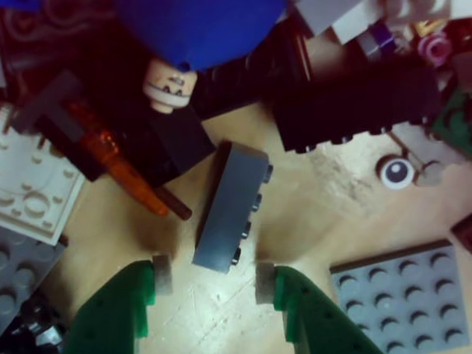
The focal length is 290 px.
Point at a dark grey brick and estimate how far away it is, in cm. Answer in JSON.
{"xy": [229, 206], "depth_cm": 11.4}
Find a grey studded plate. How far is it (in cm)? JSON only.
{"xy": [402, 293], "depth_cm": 12.8}
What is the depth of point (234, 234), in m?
0.117
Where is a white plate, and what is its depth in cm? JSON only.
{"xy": [7, 177], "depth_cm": 10.2}
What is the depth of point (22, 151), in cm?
10.1
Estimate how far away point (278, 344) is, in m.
0.145
